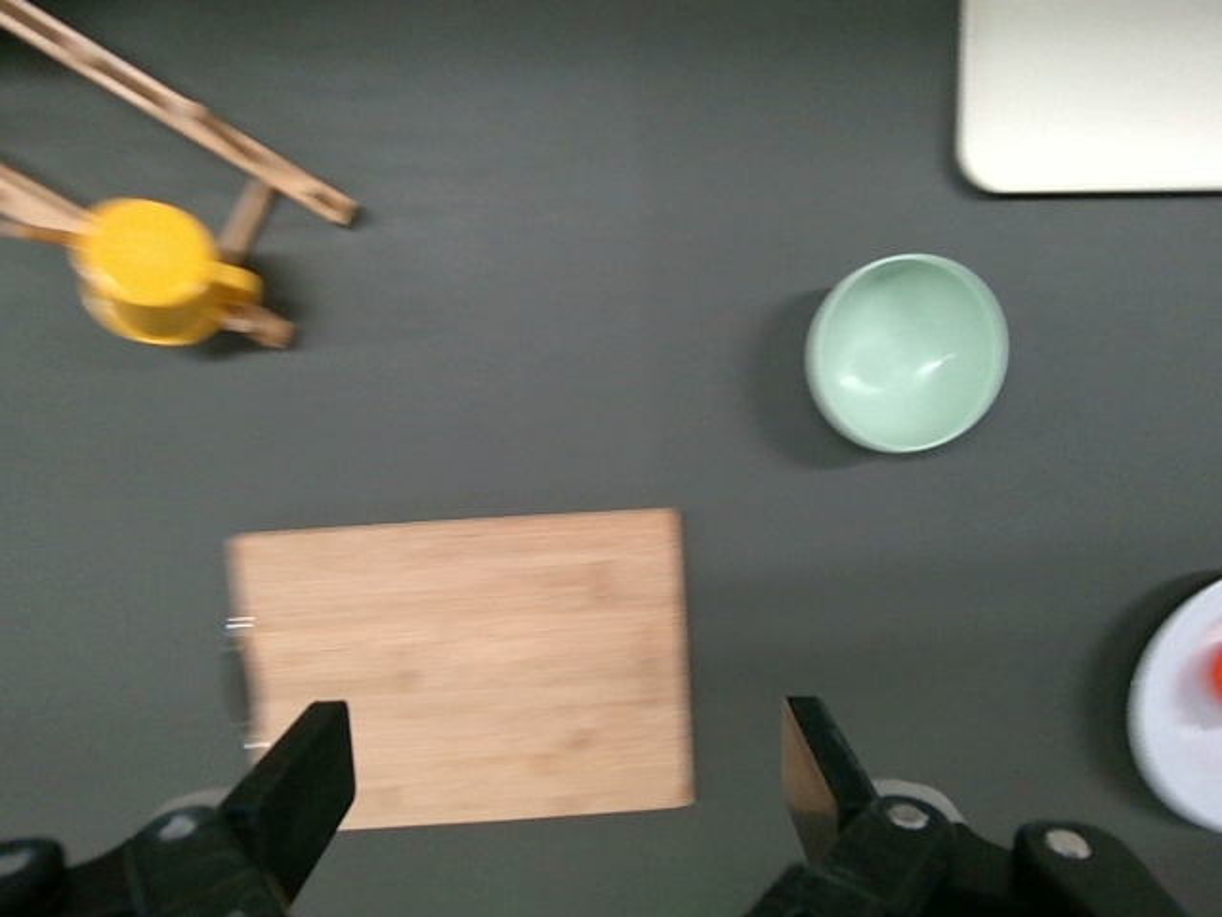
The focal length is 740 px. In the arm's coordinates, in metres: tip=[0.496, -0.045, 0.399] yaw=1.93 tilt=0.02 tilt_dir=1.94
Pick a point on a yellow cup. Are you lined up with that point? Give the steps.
Yellow cup: at (159, 285)
Where the gripper would land: (595, 501)
Gap right in the picture ~ -0.259 m
Gap up in the picture ~ 0.151 m
Picture right, in the arm's axes = (cos(yaw), sin(yaw)) = (cos(1.93), sin(1.93)) = (-0.352, 0.936)
Picture up, in the arm's axes = (-sin(yaw), cos(yaw)) = (-0.936, -0.352)
Move = gap right * picture right + gap up * picture up = -0.259 * (-0.352, 0.936) + 0.151 * (-0.936, -0.352) = (-0.050, -0.296) m
Goal = tip + move = (0.496, -0.045) + (-0.050, -0.296) = (0.446, -0.341) m
Distance to move = sqrt((-0.050)**2 + (-0.296)**2) = 0.300 m
Lined up (within 0.02 m)? 0.300 >= 0.02, so no
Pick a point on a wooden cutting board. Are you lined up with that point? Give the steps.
Wooden cutting board: at (503, 658)
Where the gripper would land: (595, 501)
Gap right in the picture ~ -0.073 m
Gap up in the picture ~ -0.119 m
Picture right, in the arm's axes = (cos(yaw), sin(yaw)) = (cos(1.93), sin(1.93)) = (-0.352, 0.936)
Picture up, in the arm's axes = (-sin(yaw), cos(yaw)) = (-0.936, -0.352)
Move = gap right * picture right + gap up * picture up = -0.073 * (-0.352, 0.936) + (-0.119) * (-0.936, -0.352) = (0.137, -0.026) m
Goal = tip + move = (0.496, -0.045) + (0.137, -0.026) = (0.633, -0.071) m
Distance to move = sqrt(0.137**2 + (-0.026)**2) = 0.139 m
Lined up (within 0.02 m)? 0.139 >= 0.02, so no
